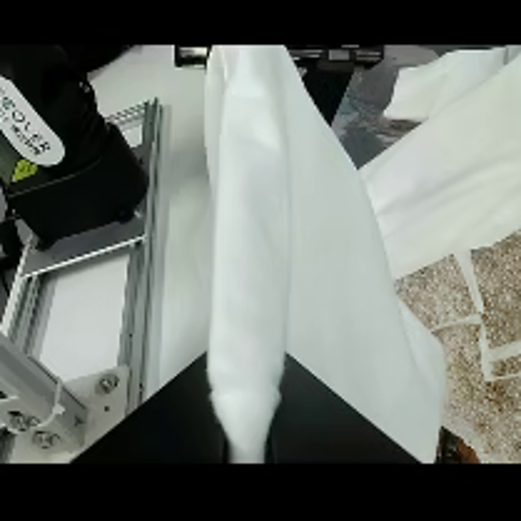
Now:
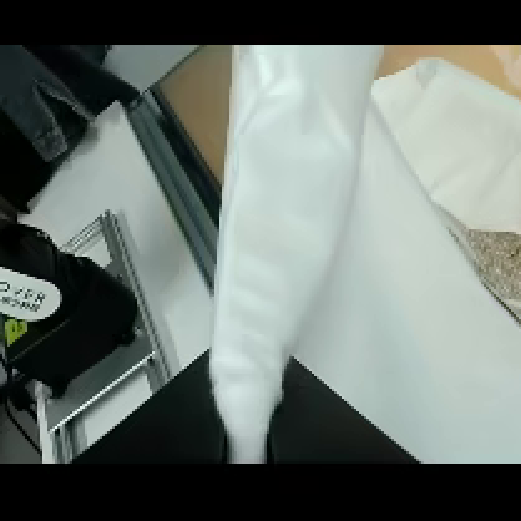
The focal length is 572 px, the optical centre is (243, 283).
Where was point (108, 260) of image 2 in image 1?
[139, 142]
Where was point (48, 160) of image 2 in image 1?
[123, 37]
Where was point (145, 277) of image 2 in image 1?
[166, 170]
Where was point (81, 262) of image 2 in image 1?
[108, 128]
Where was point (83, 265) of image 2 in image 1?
[109, 132]
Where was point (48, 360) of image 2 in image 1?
[43, 208]
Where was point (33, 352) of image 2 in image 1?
[31, 194]
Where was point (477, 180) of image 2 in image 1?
[517, 173]
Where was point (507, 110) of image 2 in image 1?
out of view
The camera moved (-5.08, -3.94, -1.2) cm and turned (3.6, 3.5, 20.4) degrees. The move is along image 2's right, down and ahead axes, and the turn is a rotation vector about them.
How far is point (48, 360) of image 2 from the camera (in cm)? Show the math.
Same point in image 1: (43, 208)
Lens distortion: small
Corrected for the turn = (43, 208) rotated by (-3.6, -3.5, -20.4) degrees = (-4, 324)
Disparity in x = -4 - 48 = -52 px
Pixels from centre = -4 - 243 = -247 px
Depth = (focal length · move right - pixels from centre · move ahead) / disparity = (572 · (-5.08) - (-247) · (-1.2)) / (-52) = (-2905.76 - 296.4) / (-52) = -3202.16 / (-52) = 61.6 cm
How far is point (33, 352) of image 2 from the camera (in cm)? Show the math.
Same point in image 1: (31, 194)
Lens distortion: small
Corrected for the turn = (31, 194) rotated by (-3.6, -3.5, -20.4) degrees = (-20, 315)
Disparity in x = -20 - 33 = -53 px
Pixels from centre = -20 - 243 = -263 px
Depth = (focal length · move right - pixels from centre · move ahead) / disparity = (572 · (-5.08) - (-263) · (-1.2)) / (-53) = (-2905.76 - 315.6) / (-53) = -3221.36 / (-53) = 60.8 cm
